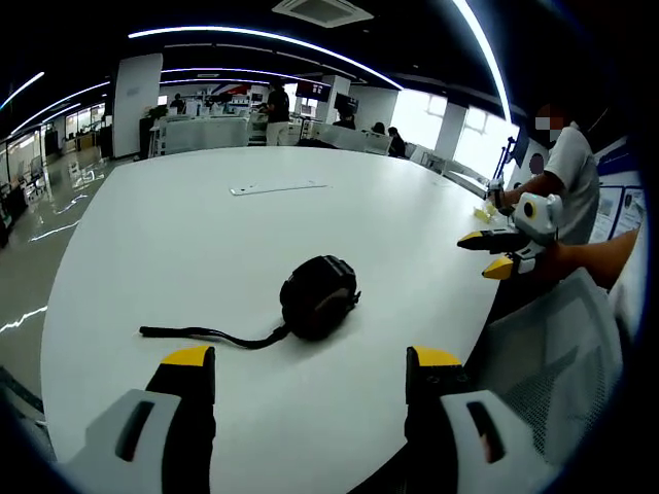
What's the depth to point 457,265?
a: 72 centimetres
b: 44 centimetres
b
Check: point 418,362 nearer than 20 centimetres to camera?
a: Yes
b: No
a
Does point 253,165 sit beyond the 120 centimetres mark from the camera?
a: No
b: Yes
a
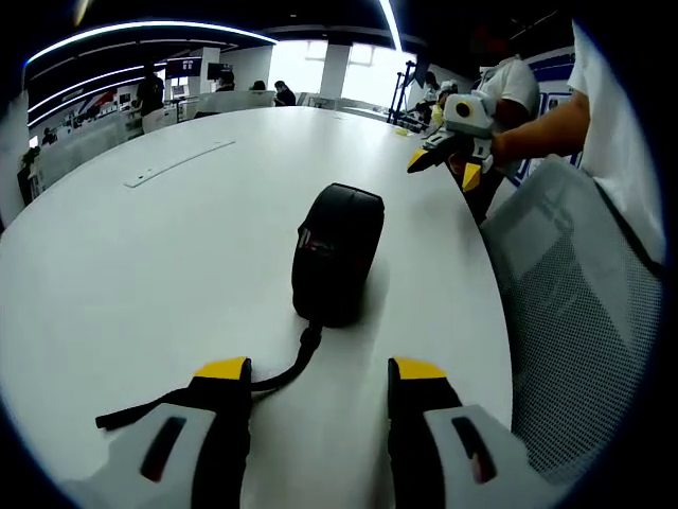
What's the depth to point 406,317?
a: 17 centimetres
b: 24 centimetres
a
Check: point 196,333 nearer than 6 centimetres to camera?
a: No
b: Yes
a
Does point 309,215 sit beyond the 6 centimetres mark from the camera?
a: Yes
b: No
a
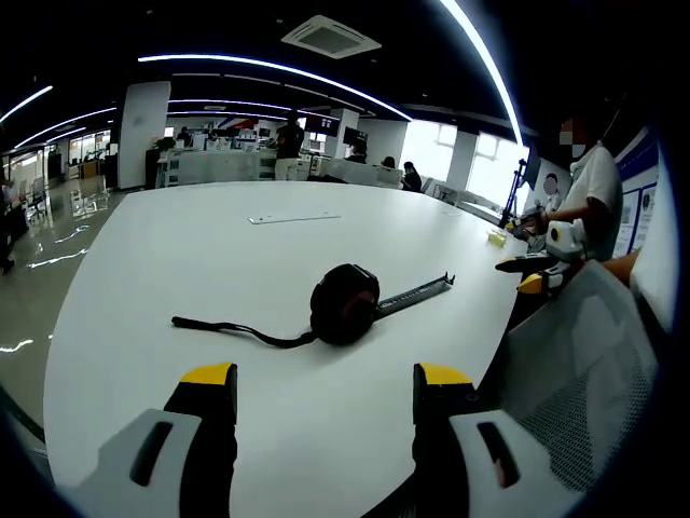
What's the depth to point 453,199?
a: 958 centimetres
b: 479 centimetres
b
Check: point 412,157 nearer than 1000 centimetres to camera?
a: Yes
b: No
a
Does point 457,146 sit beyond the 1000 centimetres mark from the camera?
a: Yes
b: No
b
